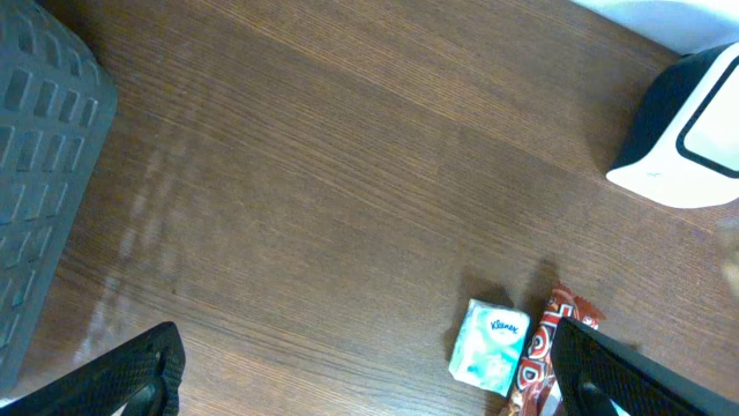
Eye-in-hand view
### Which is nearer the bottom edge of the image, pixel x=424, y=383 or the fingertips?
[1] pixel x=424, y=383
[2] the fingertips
1

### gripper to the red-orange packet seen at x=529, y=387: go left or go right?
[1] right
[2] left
1

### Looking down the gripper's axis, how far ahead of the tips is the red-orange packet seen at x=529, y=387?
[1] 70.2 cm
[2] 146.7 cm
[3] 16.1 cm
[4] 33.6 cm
3

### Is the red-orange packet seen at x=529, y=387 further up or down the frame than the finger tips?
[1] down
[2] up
1

